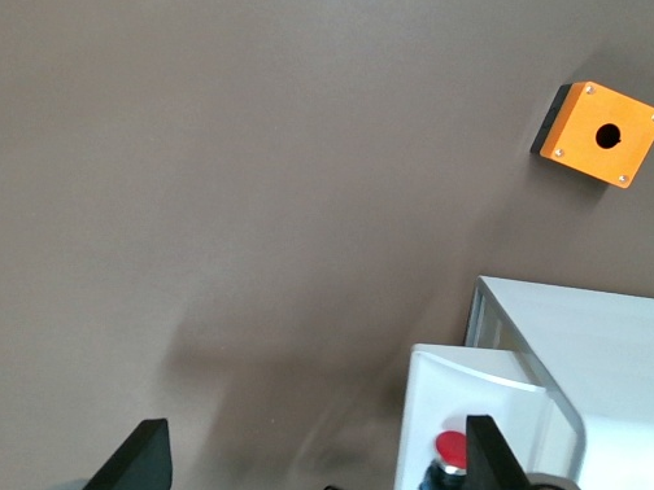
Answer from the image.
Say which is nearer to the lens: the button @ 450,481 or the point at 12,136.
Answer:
The button @ 450,481
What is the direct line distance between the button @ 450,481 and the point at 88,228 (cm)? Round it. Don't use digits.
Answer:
Forty-four centimetres
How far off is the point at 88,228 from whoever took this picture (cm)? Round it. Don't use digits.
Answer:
Fifty-six centimetres
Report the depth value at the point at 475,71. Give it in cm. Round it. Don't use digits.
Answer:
Forty-eight centimetres
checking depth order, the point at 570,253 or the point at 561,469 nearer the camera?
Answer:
The point at 561,469
